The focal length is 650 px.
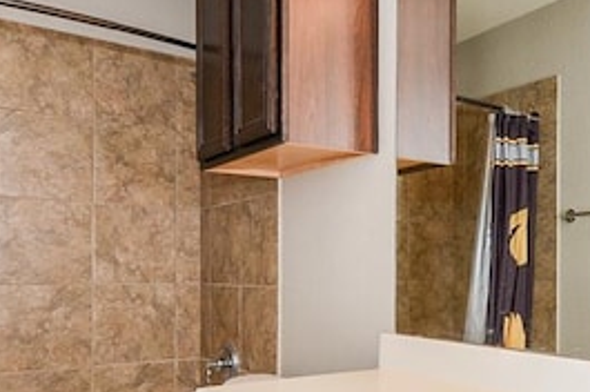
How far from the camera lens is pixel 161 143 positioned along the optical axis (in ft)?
10.3

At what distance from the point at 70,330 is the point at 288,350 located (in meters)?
1.05

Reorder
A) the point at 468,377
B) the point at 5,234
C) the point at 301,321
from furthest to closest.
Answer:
the point at 5,234 → the point at 301,321 → the point at 468,377

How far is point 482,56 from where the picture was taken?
157 centimetres

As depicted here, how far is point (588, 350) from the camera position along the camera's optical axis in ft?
3.92

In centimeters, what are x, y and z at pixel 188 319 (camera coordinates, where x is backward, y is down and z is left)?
(-307, 58, 47)

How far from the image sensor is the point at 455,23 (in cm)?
166

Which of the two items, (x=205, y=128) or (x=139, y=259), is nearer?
(x=205, y=128)

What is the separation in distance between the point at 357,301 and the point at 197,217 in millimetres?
1364

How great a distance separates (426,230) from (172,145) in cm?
172

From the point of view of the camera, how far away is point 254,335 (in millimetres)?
2557

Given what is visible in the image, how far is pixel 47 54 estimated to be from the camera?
9.64 feet

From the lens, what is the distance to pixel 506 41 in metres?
1.50

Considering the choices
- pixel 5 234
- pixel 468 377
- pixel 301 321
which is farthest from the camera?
pixel 5 234

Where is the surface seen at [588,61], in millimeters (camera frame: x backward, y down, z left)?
(-1288, -278, -609)

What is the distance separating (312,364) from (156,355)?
43.3 inches

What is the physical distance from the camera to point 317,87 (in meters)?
1.83

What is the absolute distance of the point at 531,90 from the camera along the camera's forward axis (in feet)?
4.71

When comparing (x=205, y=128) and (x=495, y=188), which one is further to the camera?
(x=205, y=128)

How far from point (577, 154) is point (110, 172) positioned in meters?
2.18

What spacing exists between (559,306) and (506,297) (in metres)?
0.16

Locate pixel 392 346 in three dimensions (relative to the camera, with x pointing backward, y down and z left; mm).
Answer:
(-1745, 419, -276)

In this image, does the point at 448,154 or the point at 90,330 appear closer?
the point at 448,154
